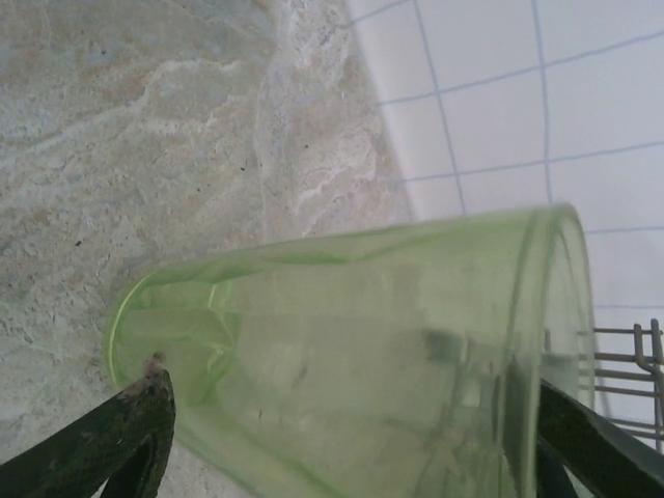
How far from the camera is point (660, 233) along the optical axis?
31.0 cm

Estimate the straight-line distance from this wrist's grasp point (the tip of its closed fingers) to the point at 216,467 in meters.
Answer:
0.109

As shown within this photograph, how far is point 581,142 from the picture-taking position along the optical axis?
0.303 m

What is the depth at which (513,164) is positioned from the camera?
13.17 inches

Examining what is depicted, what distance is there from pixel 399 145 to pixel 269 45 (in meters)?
0.176

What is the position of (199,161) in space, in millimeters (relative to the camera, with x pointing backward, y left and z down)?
(-182, 59, -40)

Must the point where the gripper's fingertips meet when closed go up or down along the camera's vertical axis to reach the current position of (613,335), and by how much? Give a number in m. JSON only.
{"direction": "down", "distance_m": 0.045}

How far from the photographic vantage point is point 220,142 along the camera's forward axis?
0.193m

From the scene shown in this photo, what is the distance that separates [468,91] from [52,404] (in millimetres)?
327

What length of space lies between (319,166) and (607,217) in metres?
0.240

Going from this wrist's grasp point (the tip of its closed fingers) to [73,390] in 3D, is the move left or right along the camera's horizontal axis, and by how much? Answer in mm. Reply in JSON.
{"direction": "left", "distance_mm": 87}

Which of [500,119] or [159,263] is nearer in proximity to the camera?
[159,263]

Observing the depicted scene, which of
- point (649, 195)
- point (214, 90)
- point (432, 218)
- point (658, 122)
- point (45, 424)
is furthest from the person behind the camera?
point (432, 218)

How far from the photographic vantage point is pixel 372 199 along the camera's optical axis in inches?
12.10

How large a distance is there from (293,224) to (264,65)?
0.088m

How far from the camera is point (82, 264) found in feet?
0.456

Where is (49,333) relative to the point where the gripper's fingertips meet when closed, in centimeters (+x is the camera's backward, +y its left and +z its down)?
(-3.4, 9.2, -0.6)

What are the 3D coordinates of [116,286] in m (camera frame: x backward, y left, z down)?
(-0.148, 0.078, 0.013)

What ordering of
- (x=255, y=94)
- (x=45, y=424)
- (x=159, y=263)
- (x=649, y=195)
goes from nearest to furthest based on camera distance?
1. (x=45, y=424)
2. (x=159, y=263)
3. (x=255, y=94)
4. (x=649, y=195)

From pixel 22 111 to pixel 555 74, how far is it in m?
0.316

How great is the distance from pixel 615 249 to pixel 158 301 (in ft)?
1.147

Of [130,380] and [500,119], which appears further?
[500,119]

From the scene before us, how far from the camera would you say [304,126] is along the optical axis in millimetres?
246

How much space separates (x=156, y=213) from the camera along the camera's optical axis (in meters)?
0.163

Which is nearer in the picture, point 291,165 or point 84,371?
point 84,371

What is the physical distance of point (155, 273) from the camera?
16.0cm

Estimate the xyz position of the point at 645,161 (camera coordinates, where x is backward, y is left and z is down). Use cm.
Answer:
(-29.0, -22.8, -6.5)
